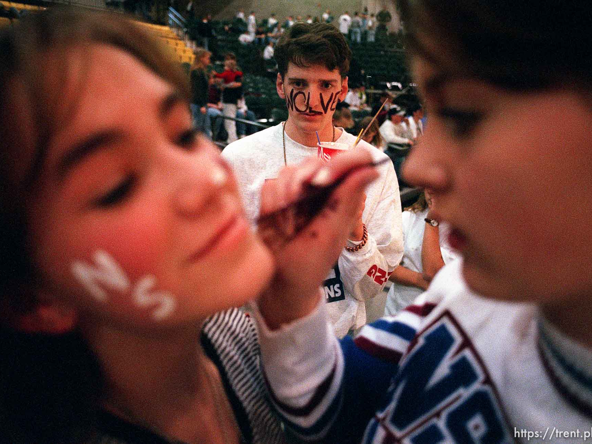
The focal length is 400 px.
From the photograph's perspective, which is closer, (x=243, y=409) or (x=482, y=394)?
(x=482, y=394)

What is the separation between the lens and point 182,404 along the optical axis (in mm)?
665

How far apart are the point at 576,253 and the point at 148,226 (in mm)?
455

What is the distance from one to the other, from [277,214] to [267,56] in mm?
11452

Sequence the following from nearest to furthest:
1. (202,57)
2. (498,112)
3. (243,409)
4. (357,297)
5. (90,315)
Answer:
(498,112), (90,315), (243,409), (357,297), (202,57)

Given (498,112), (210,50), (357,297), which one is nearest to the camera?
(498,112)

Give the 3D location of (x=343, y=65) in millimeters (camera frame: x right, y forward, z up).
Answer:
(173, 1493, 581)

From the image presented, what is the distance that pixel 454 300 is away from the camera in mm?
662

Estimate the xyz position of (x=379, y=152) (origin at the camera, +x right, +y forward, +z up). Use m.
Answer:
(0.31, 1.50, 0.26)

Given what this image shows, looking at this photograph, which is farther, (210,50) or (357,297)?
(210,50)

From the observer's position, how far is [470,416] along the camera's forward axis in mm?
568

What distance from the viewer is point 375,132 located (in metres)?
2.65

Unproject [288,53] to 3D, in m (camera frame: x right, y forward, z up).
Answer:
(-0.03, 1.49, 0.63)

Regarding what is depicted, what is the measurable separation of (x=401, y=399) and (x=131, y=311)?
43 cm

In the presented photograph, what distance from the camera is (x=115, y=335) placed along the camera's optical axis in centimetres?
57

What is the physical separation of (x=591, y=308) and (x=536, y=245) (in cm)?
14

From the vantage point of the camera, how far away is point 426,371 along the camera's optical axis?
63 cm

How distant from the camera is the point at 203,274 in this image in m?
0.46

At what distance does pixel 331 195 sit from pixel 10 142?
42 centimetres

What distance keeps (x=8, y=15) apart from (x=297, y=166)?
8.24m

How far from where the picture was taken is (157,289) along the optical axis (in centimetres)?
45

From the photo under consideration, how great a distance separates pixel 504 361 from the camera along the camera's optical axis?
1.89ft

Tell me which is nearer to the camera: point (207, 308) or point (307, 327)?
point (207, 308)
